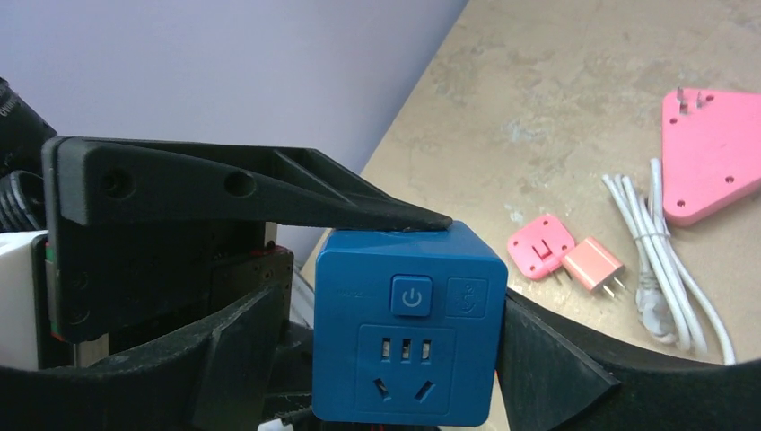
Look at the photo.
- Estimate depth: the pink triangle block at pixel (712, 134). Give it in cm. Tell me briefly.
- The pink triangle block at pixel (712, 134) lies at roughly 35.4 centimetres from the camera.
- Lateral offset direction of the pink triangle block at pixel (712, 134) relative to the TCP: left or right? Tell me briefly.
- To reach the pink triangle block at pixel (712, 134), the hand has to go right.
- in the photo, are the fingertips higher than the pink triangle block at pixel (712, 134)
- No.
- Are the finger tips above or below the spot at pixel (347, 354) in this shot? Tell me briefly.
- The finger tips appear above the spot at pixel (347, 354) in the shot.
